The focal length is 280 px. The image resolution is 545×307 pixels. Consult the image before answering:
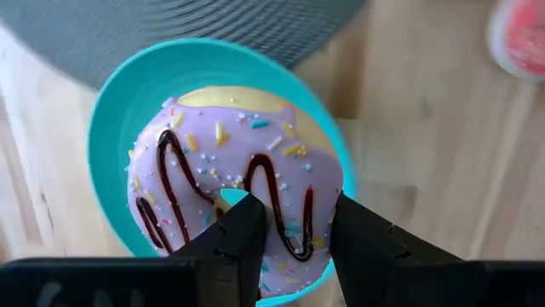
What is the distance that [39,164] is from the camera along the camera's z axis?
26.6 centimetres

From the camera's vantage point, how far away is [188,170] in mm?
85

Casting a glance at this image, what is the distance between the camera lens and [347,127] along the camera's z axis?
18.4cm

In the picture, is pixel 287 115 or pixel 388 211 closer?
pixel 287 115

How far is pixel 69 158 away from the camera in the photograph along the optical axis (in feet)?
0.836

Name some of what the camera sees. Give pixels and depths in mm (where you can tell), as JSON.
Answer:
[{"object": "lavender-iced donut", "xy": [230, 170], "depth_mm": 82}, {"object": "ring", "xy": [293, 223]}]

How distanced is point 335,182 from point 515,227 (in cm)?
16.9

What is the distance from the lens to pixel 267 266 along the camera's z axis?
0.094 metres

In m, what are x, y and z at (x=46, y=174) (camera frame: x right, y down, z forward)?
(-0.225, 0.018, 0.268)

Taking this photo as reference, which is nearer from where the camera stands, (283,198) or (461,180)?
(283,198)

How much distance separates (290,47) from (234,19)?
42 millimetres

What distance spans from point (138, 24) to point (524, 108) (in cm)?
25.5

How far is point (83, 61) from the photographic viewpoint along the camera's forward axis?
21.9 cm

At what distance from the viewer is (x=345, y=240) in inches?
3.24

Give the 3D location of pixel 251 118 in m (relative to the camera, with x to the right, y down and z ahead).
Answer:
(-0.006, -0.011, 0.078)

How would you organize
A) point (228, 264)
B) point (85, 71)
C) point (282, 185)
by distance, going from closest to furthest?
point (228, 264), point (282, 185), point (85, 71)

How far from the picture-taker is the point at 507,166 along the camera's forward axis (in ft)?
0.546
